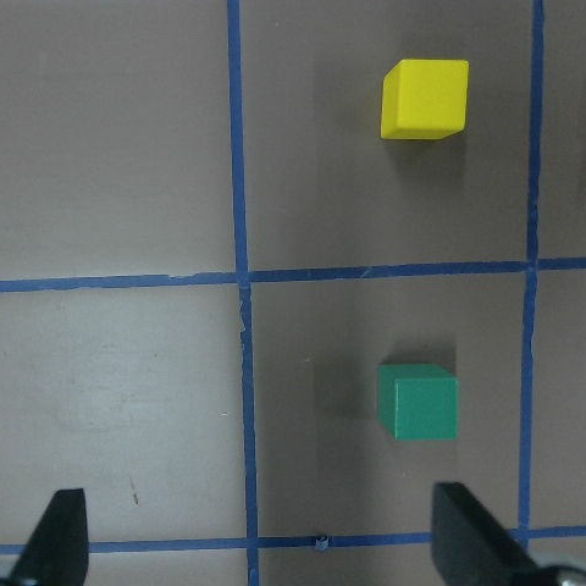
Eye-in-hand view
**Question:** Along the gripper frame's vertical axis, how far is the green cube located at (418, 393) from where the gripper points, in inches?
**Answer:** down 2.0 in

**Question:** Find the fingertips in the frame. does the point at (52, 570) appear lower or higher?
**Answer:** lower

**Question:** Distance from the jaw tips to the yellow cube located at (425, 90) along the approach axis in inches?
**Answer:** 10.7 in

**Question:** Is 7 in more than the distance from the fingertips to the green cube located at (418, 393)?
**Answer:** no

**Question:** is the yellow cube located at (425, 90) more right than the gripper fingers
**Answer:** yes

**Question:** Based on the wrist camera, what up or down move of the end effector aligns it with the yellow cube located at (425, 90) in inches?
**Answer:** up 7.1 in

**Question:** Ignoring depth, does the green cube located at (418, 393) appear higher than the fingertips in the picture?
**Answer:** yes

